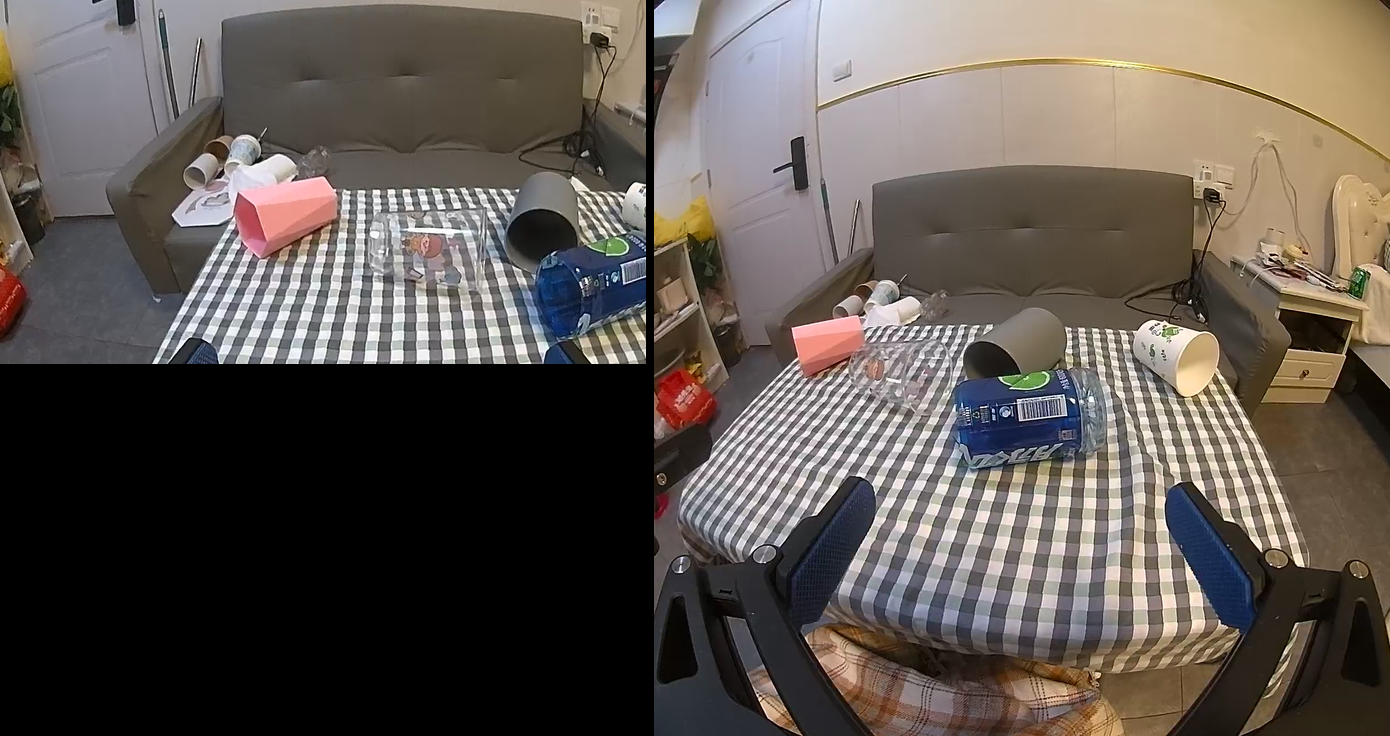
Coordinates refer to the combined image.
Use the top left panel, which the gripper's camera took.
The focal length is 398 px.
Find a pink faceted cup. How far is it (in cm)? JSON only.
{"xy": [285, 215], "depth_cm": 37.4}
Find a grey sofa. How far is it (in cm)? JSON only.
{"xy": [401, 92], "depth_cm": 113.4}
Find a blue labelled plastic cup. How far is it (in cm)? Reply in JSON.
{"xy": [605, 282], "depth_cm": 25.2}
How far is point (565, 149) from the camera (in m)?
1.168
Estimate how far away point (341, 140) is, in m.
1.184
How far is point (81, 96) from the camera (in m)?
1.216
